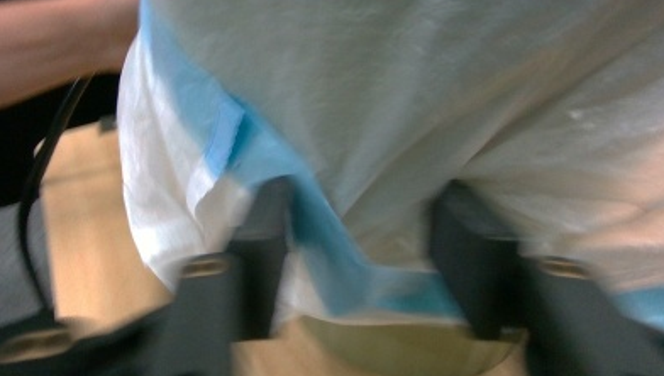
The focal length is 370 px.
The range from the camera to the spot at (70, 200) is 13.1 in.
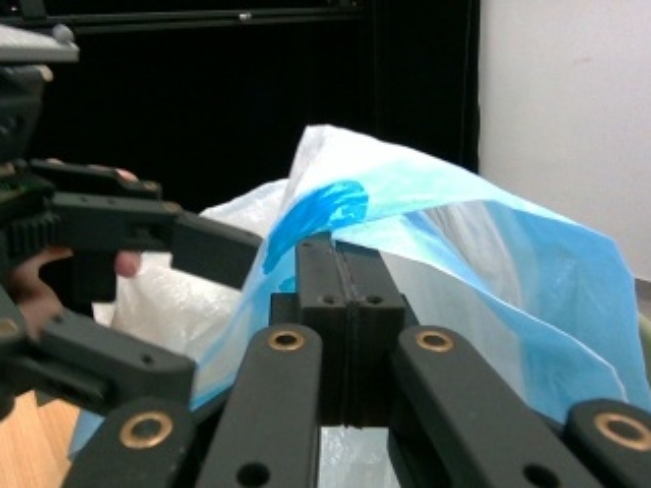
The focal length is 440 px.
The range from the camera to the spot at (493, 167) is 72.8 in.
